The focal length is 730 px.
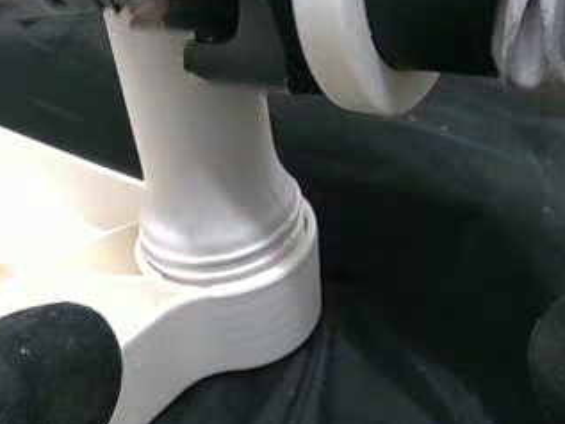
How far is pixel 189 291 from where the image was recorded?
21.5cm

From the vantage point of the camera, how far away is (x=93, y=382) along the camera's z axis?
8.9 centimetres

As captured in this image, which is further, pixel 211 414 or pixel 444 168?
pixel 444 168

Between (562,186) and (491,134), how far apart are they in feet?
0.16

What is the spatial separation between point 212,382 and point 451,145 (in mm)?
166

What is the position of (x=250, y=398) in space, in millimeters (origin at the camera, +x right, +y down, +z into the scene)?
(-10, 58, 222)

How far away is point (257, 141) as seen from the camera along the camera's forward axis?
20.7 cm

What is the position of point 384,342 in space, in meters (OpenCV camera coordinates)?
(0.033, 0.043, 0.235)

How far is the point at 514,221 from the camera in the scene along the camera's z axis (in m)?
0.28

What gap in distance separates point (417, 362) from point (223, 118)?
3.87 inches

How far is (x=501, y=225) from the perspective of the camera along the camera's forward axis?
282 mm

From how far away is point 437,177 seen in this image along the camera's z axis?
0.31 meters

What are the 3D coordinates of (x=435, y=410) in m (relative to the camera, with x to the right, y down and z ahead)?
(0.045, 0.059, 0.212)

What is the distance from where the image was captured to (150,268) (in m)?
0.23

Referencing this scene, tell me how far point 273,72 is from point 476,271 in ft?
0.52

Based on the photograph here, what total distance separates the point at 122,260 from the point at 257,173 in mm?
63

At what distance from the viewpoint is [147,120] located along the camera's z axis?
0.20 meters

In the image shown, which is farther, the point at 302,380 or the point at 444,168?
the point at 444,168

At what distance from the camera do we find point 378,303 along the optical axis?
0.25 m

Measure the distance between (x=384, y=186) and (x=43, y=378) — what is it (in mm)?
246
